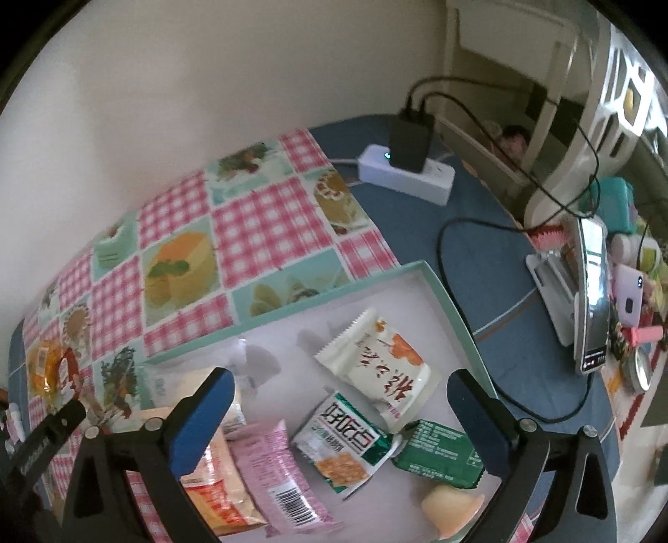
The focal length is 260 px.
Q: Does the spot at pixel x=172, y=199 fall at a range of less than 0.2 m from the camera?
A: no
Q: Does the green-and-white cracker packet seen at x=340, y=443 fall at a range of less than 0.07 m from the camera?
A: no
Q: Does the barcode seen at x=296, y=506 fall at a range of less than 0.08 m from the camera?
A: no
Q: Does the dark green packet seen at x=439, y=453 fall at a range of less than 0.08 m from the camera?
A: no
